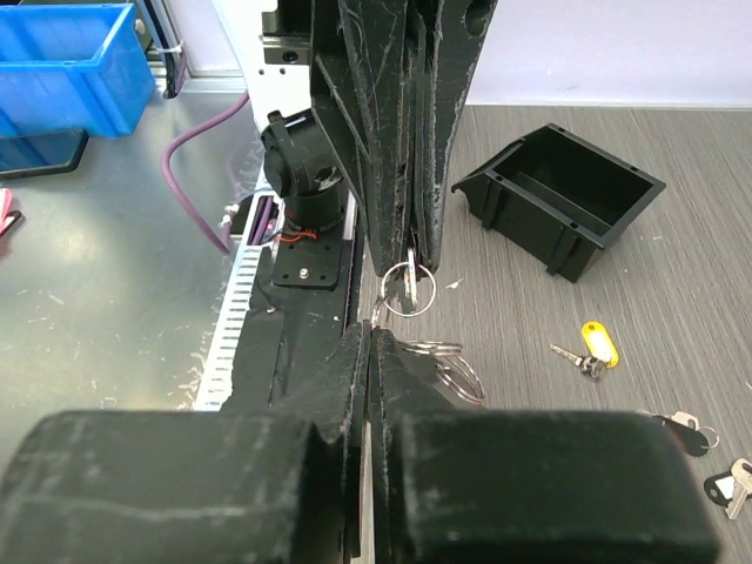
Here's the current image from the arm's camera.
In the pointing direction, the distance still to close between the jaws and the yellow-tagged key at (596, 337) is 6.4 in.
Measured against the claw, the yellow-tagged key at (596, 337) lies right.
